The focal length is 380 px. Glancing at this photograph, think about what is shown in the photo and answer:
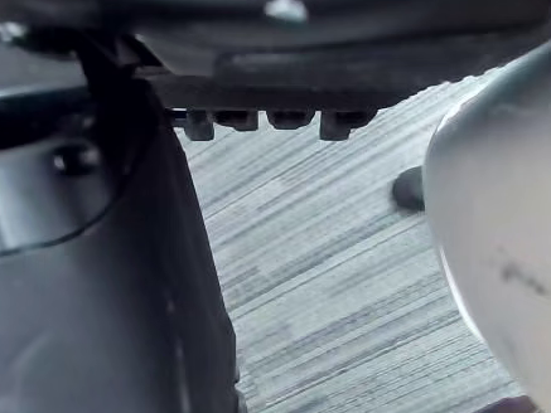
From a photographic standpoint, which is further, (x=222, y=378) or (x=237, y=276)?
(x=237, y=276)

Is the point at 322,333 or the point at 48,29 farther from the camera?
the point at 322,333

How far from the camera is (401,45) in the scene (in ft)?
0.175

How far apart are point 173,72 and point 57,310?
0.128 feet

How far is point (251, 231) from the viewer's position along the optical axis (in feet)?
2.146

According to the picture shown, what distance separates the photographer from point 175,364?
2.43 inches

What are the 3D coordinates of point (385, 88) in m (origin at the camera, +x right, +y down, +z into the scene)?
(0.020, -0.021, 0.071)

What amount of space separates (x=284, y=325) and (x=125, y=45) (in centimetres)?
61.2

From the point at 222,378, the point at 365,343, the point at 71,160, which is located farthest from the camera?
the point at 365,343

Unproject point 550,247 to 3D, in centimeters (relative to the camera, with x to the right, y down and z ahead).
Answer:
(5.5, 0.8, 8.3)

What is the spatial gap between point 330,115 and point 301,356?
578 mm

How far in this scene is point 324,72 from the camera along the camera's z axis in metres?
0.060

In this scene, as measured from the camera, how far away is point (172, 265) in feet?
0.204

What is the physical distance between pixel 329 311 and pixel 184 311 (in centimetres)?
56.7

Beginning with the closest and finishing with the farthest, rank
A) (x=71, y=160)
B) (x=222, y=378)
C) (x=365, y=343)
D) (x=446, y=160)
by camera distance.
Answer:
(x=71, y=160)
(x=222, y=378)
(x=446, y=160)
(x=365, y=343)

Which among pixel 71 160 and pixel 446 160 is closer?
pixel 71 160

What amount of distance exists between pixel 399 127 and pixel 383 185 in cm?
9.2

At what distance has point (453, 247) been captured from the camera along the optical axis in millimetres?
110

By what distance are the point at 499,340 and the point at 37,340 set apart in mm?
103

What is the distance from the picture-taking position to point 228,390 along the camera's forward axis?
0.284ft

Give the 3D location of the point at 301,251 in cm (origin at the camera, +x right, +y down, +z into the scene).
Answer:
(4.2, 7.3, 62.7)

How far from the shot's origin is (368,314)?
590mm

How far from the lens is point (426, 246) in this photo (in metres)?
0.580
